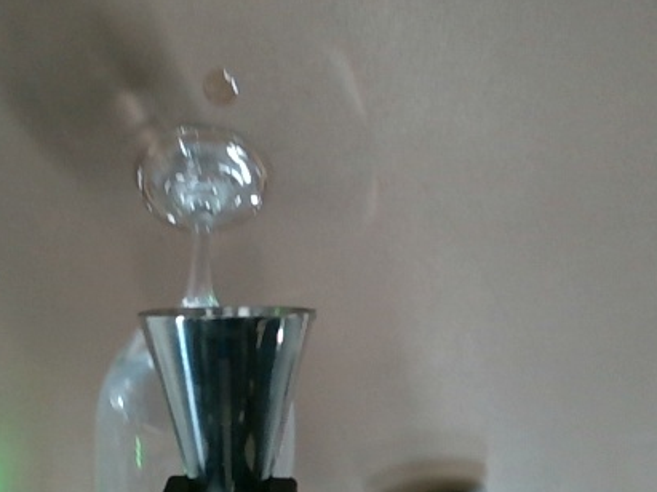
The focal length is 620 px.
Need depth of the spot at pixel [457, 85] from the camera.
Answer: Roughly 309 mm.
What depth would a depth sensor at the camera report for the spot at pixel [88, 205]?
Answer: Roughly 333 mm.
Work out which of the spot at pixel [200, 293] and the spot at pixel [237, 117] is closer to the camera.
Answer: The spot at pixel [237, 117].
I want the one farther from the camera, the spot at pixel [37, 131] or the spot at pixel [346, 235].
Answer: The spot at pixel [346, 235].
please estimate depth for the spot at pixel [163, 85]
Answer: Roughly 288 mm.
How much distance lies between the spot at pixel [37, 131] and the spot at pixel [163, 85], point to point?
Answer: Roughly 68 mm.
